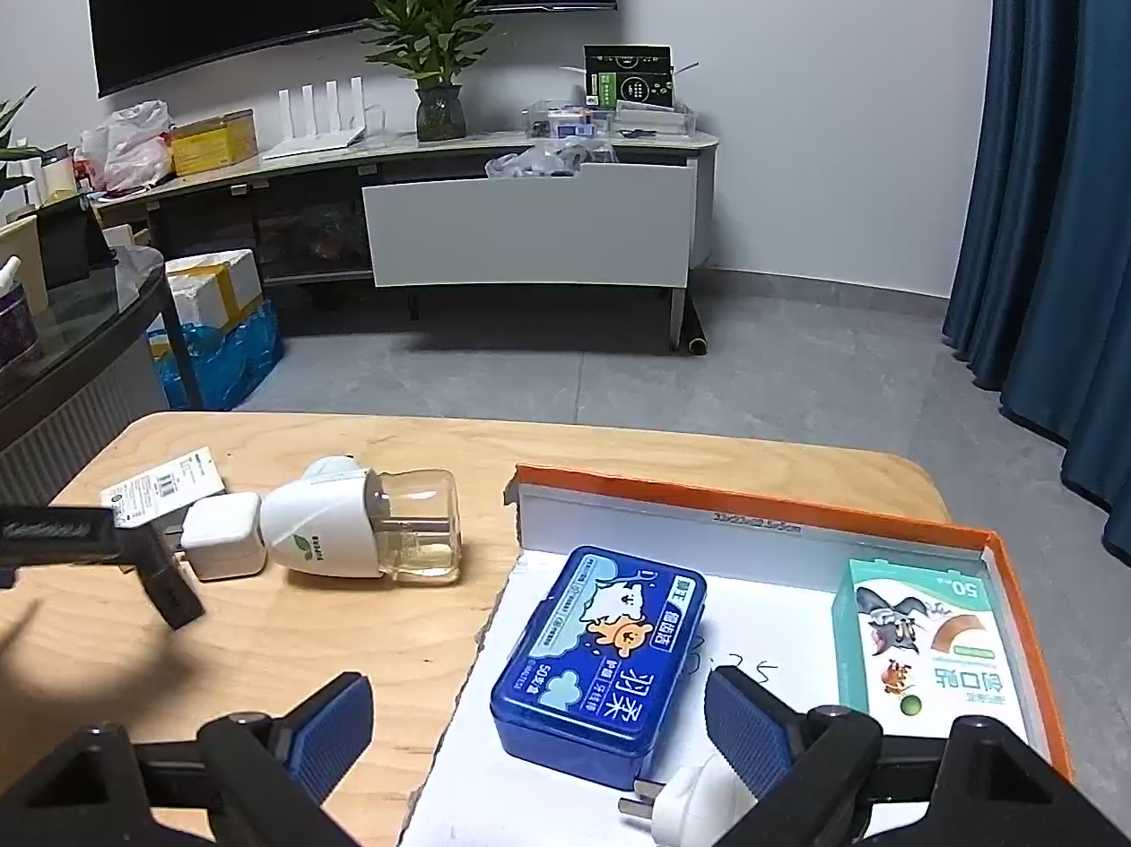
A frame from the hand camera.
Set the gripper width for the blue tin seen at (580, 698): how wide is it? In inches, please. around 2.2 inches
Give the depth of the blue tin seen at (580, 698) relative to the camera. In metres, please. around 0.215 metres
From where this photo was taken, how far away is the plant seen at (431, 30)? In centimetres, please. around 106.4 centimetres
